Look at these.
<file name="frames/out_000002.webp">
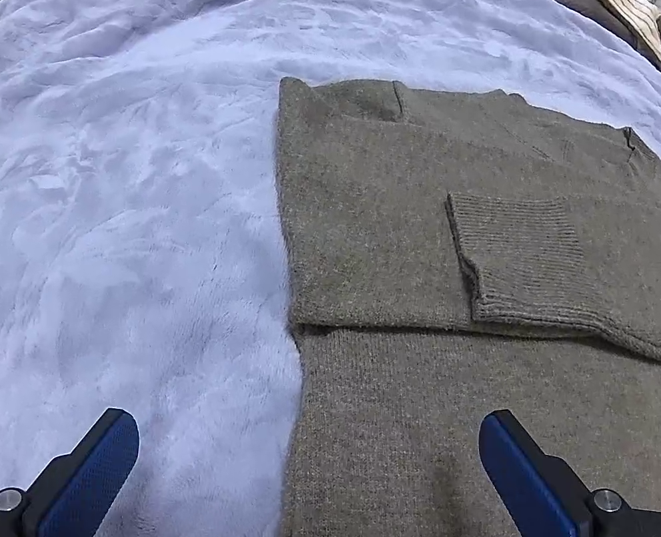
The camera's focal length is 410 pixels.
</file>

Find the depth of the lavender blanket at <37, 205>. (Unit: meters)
0.19 meters.
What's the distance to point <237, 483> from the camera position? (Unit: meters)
0.13 meters.
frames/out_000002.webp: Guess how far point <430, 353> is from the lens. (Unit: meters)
0.16 meters.
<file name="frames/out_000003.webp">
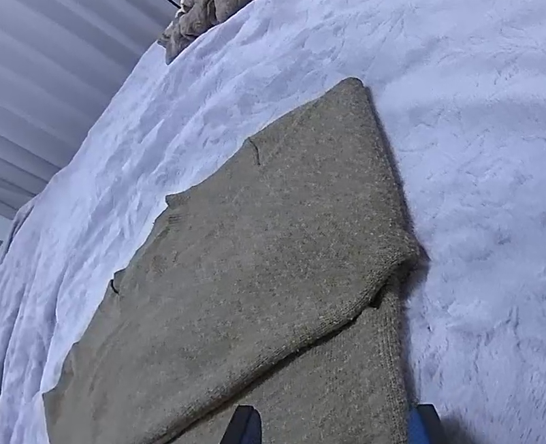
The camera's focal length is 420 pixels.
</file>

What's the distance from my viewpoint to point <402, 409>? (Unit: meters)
0.12 meters.
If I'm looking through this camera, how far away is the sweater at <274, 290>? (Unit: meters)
0.21 meters.
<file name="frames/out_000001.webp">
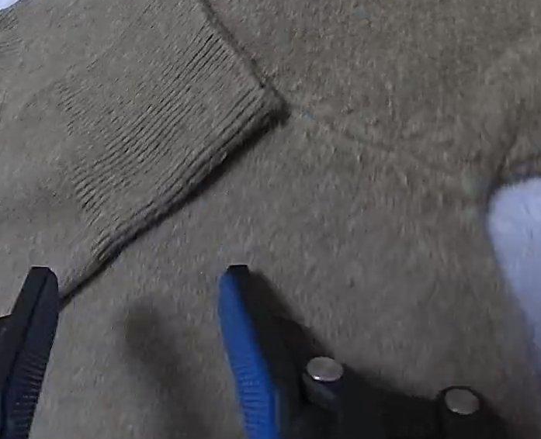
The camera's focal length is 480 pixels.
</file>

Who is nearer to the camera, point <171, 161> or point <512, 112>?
Point <512, 112>.
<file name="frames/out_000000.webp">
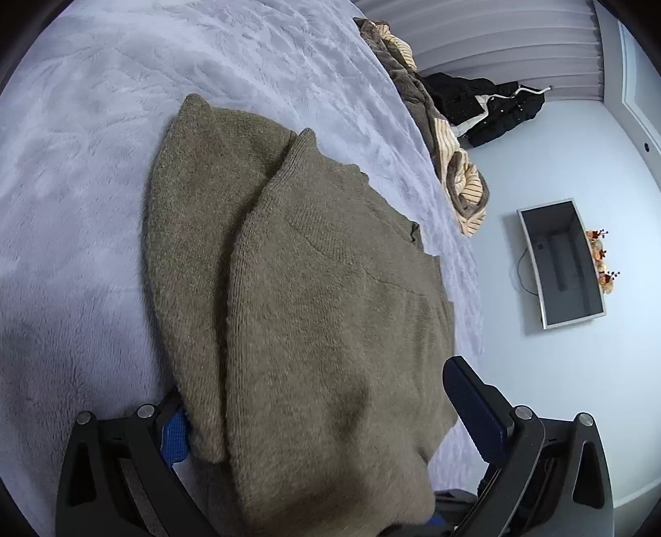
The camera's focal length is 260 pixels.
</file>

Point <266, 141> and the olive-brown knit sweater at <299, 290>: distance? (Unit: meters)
0.10 meters.
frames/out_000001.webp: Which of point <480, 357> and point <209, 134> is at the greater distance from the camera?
Point <209, 134>.
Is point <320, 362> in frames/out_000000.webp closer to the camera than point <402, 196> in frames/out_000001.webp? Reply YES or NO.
NO.
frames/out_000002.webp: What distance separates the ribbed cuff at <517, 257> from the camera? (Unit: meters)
0.19 meters.
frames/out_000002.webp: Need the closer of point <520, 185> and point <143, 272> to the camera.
Point <143, 272>.
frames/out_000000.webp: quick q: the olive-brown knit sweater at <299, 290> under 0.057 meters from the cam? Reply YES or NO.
NO.
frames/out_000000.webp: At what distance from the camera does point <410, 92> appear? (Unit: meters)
0.54 meters.
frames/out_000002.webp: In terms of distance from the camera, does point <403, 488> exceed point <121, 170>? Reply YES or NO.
NO.
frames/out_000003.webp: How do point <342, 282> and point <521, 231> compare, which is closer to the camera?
Point <521, 231>.
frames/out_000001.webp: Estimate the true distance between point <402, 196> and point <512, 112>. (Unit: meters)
0.03 meters.
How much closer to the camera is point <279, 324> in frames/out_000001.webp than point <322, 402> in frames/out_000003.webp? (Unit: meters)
0.05 meters.
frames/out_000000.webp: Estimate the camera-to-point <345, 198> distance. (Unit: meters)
0.21 meters.
